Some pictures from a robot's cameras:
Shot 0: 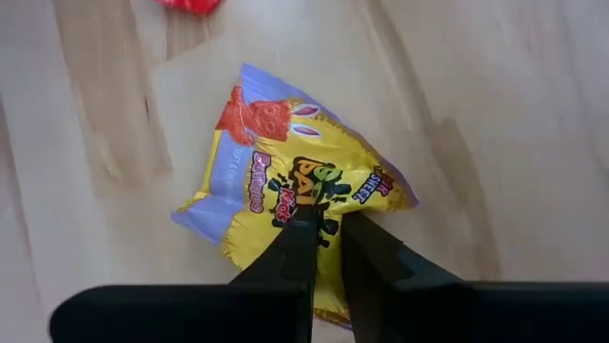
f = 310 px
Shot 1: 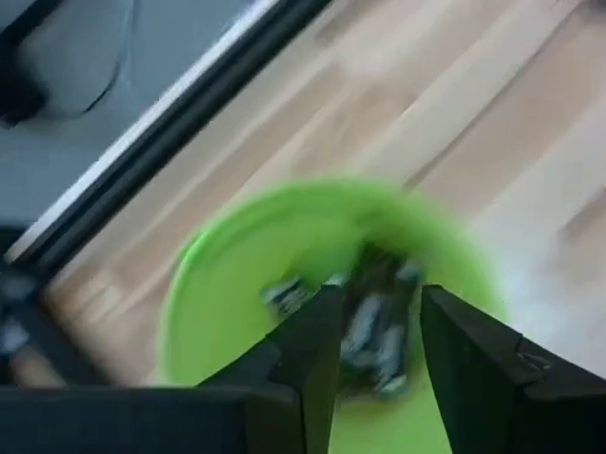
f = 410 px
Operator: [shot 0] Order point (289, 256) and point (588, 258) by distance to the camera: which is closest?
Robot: Point (289, 256)
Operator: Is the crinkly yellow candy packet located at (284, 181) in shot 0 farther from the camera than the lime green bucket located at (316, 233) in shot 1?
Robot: No
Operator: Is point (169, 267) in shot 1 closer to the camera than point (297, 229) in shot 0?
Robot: No
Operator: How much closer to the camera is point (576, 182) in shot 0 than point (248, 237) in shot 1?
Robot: 11 cm
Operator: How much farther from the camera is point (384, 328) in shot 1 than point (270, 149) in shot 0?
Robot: 15 cm
